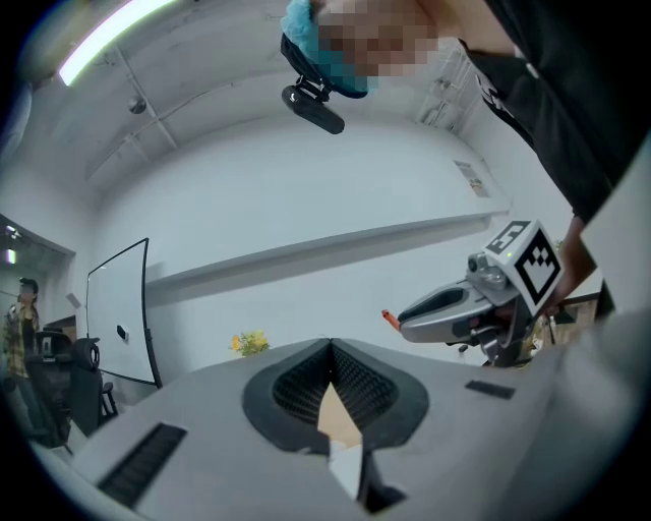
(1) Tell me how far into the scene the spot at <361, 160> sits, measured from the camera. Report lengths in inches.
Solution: Around 43.1 inches
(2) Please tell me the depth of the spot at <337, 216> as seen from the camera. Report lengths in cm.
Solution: Around 93.1 centimetres
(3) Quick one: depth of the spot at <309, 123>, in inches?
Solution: Around 47.3 inches
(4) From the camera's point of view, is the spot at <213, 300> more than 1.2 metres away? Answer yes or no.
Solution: No
